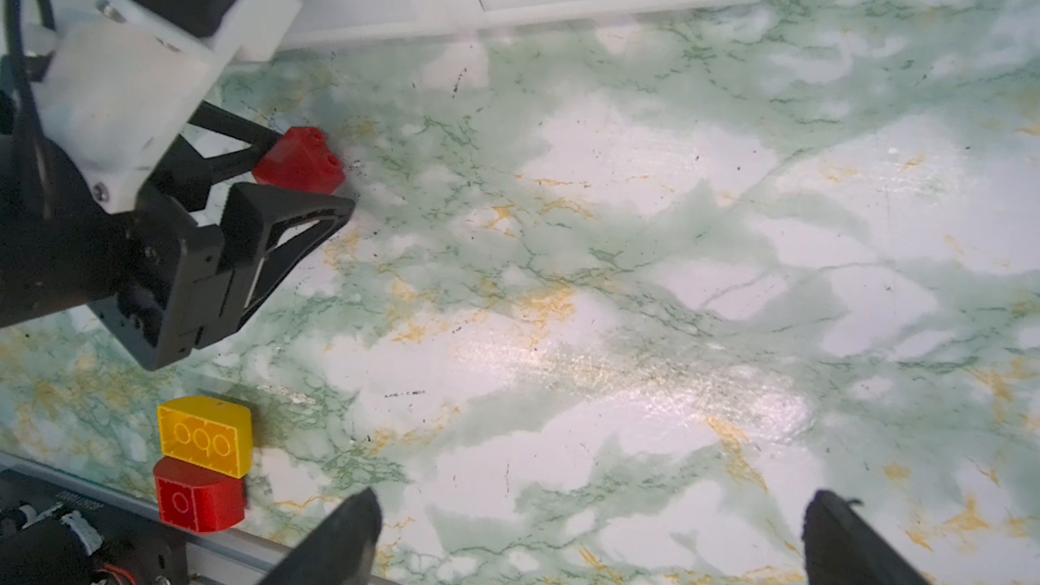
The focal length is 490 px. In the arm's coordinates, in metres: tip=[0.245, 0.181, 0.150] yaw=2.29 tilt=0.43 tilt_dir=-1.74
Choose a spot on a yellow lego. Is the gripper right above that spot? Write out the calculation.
Yellow lego: pixel (203, 427)
Where the gripper would land: (663, 315)
Error right in the image ~ -0.278 m
Error up in the image ~ -0.084 m
Image right, in the arm's axes = (cos(yaw), sin(yaw)) = (cos(2.29), sin(2.29)) = (-0.659, 0.752)
Image up, in the arm's axes = (-sin(yaw), cos(yaw)) = (-0.752, -0.659)
Move = error right * image right + error up * image up = -0.278 * (-0.659, 0.752) + (-0.084) * (-0.752, -0.659) = (0.246, -0.154) m
New position = tip + move = (0.245, 0.181) + (0.246, -0.154) = (0.491, 0.027) m
Length of the move = sqrt(0.246**2 + (-0.154)**2) = 0.290 m
Lined up (within 0.02 m)? 0.290 >= 0.02, so no
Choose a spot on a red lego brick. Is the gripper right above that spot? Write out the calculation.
Red lego brick: pixel (198, 497)
Where the gripper would land: (663, 315)
Error right in the image ~ -0.286 m
Error up in the image ~ -0.128 m
Image right, in the arm's axes = (cos(yaw), sin(yaw)) = (cos(2.29), sin(2.29)) = (-0.659, 0.752)
Image up, in the arm's axes = (-sin(yaw), cos(yaw)) = (-0.752, -0.659)
Move = error right * image right + error up * image up = -0.286 * (-0.659, 0.752) + (-0.128) * (-0.752, -0.659) = (0.285, -0.131) m
New position = tip + move = (0.245, 0.181) + (0.285, -0.131) = (0.530, 0.050) m
Length of the move = sqrt(0.285**2 + (-0.131)**2) = 0.314 m
Lined up (within 0.02 m)? 0.314 >= 0.02, so no
